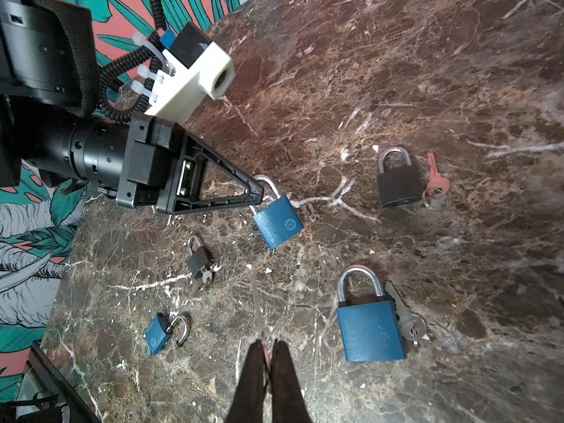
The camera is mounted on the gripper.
Range to the thin copper-coloured key at x=256, y=304? (Unit: cm) Roughly 26.2cm
Using depth, how far is the red key at x=437, y=185 from the padlock at x=277, y=221? (Unit: cm) Roughly 13.4cm
What's the distance from my viewpoint to the spot at pixel x=80, y=334? (Unit: cm) Roughly 44.5cm
